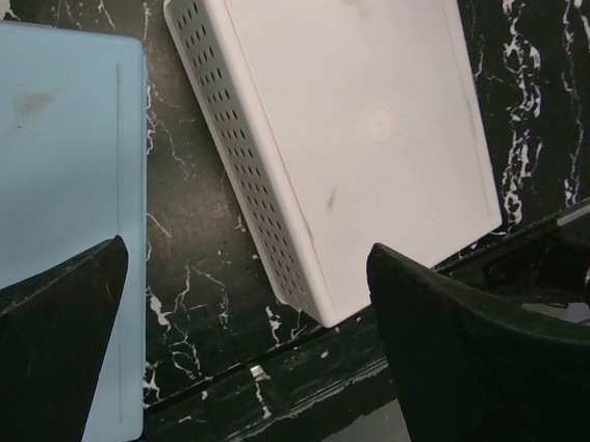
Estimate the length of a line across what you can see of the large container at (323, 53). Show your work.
Physical span ≈ 20.9 cm
Opposite edges: (225, 165), (469, 69)
Span in pixels = √((469 - 225)² + (165 - 69)²) = 262 px
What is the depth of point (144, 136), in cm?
25.1
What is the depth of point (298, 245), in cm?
29.1
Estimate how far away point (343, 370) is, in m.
0.433
